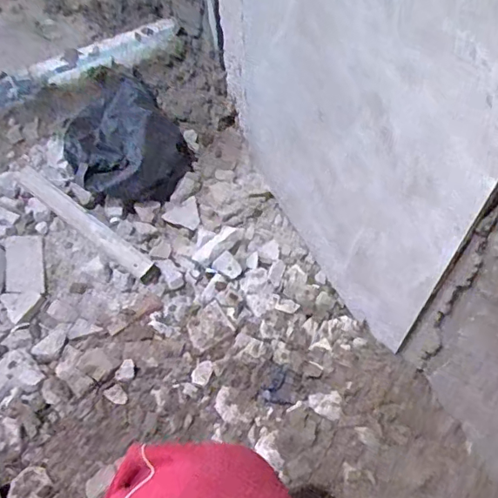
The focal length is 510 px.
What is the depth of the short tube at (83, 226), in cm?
87.1
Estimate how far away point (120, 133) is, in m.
0.88
